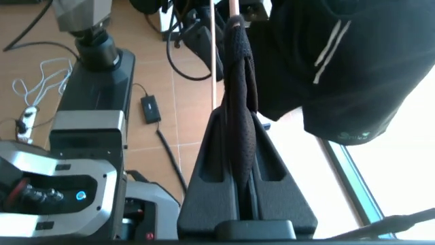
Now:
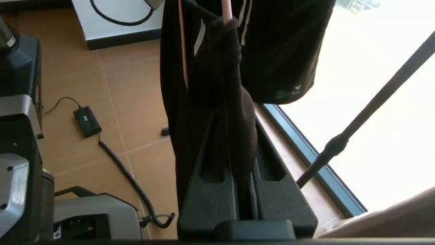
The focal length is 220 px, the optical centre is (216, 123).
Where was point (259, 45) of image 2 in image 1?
[332, 87]
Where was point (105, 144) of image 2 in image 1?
[162, 134]
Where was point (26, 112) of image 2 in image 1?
[119, 127]
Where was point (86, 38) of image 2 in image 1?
[161, 29]
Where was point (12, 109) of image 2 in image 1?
[109, 123]
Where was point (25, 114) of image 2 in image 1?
[118, 129]
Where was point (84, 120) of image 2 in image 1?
[148, 107]
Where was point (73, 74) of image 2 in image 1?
[145, 62]
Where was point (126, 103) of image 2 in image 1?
[186, 98]
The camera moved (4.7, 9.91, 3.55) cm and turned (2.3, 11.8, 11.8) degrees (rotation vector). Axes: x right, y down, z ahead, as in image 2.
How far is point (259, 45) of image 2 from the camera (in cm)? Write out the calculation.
In image 1: (332, 87)
Lens distortion: small
With the camera's turn undone = (332, 87) rotated by (-2.3, -11.8, -11.8) degrees = (271, 82)
Parallax in y = 82 - 45 = 37 px
Pixels from centre = 82 - 123 = -41 px
Depth = (focal length * move down - pixels from centre * move ahead) / parallax = (220 * 9.91 - (-41) * 3.55) / 37 = (2180.2 - (-145.55)) / 37 = 2325.75 / 37 = 62.9 cm
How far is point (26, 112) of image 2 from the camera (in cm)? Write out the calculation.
In image 1: (119, 127)
Lens distortion: small
With the camera's turn undone = (119, 127) rotated by (-2.3, -11.8, -11.8) degrees = (63, 164)
Parallax in y = 164 - 112 = 52 px
Pixels from centre = 164 - 123 = 41 px
Depth = (focal length * move down - pixels from centre * move ahead) / parallax = (220 * 9.91 - 41 * 3.55) / 52 = (2180.2 - 145.55) / 52 = 2034.65 / 52 = 39.1 cm
